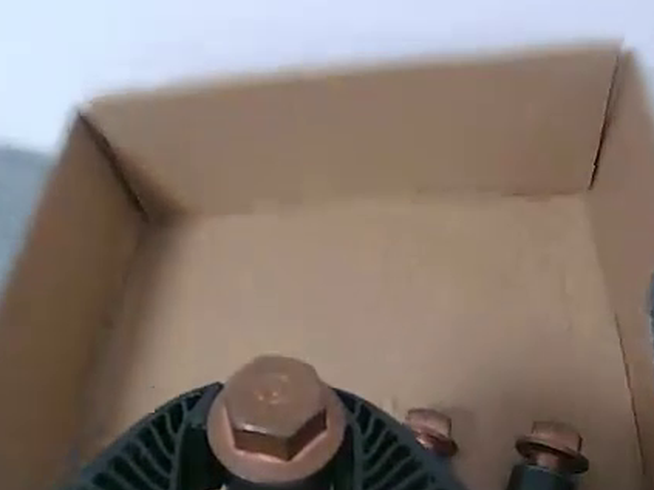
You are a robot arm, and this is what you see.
Can you tell me which is farther away, the spot at [104, 34] or the spot at [441, 478]?
the spot at [104, 34]
Does the gap between the lens and the spot at [47, 475] exceed 9 cm?
yep
Measure the straight-line distance from the spot at [104, 34] to the spot at [320, 155]. No need to be exact.
10 cm
